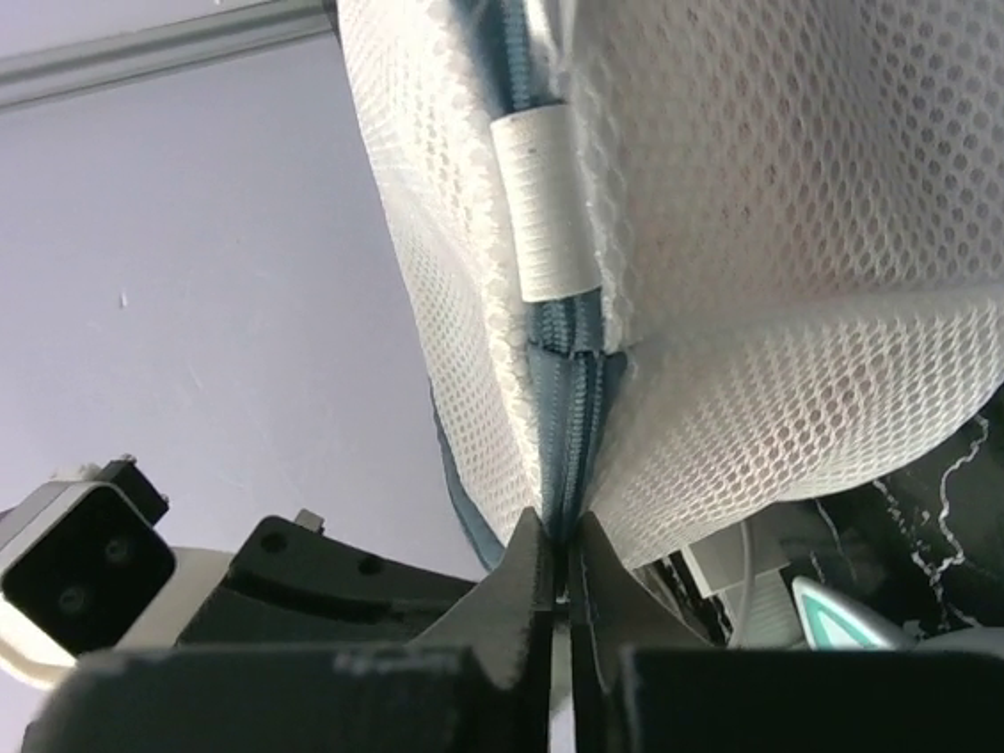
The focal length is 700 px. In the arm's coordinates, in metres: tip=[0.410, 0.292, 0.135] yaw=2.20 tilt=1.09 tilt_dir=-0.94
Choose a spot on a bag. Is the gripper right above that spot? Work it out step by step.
Bag: at (796, 267)
Where the gripper would land: (965, 341)
Offset right in the picture ≈ 0.002 m
Offset up in the picture ≈ 0.052 m
Picture right, in the arm's axes = (cos(yaw), sin(yaw)) = (cos(2.20), sin(2.20)) = (-0.589, 0.808)
Picture up, in the arm's axes = (-sin(yaw), cos(yaw)) = (-0.808, -0.589)
Move = offset right × picture right + offset up × picture up = 0.002 × (-0.589, 0.808) + 0.052 × (-0.808, -0.589) = (-0.043, -0.029) m
Goal = tip + move = (0.410, 0.292) + (-0.043, -0.029) = (0.367, 0.263) m
Length of the move = √((-0.043)² + (-0.029)²) = 0.052 m
Lined up (within 0.02 m)? 0.052 ≥ 0.02, so no
